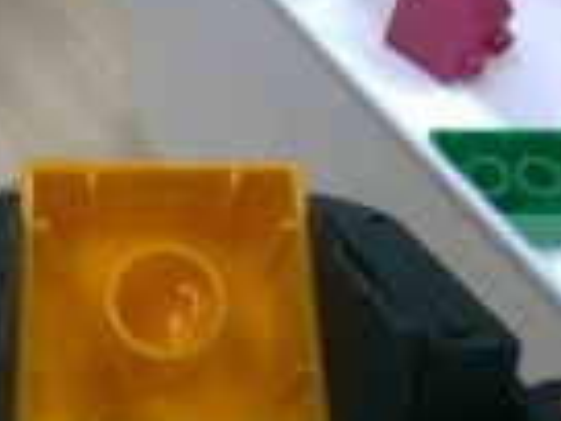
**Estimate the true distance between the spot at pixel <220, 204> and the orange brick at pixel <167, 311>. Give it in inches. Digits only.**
0.6

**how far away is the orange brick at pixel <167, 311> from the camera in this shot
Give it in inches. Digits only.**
4.2

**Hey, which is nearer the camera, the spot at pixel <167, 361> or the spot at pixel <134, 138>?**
spot at pixel <167, 361>

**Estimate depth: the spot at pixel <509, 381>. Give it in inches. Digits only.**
3.1

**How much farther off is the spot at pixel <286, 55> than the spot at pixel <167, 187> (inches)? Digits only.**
2.9

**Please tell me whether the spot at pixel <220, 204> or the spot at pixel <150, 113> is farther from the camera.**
spot at pixel <150, 113>

